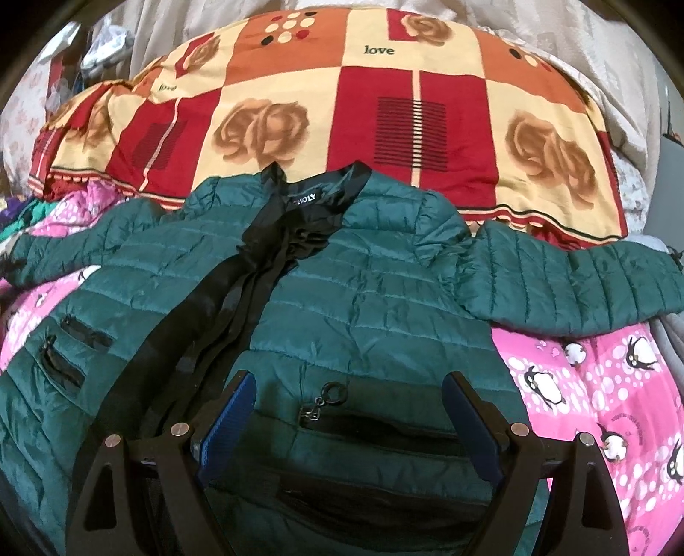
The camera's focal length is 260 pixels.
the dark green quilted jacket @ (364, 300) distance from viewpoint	22.4 cm
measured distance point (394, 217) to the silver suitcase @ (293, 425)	Not in frame
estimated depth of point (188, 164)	41.0 cm
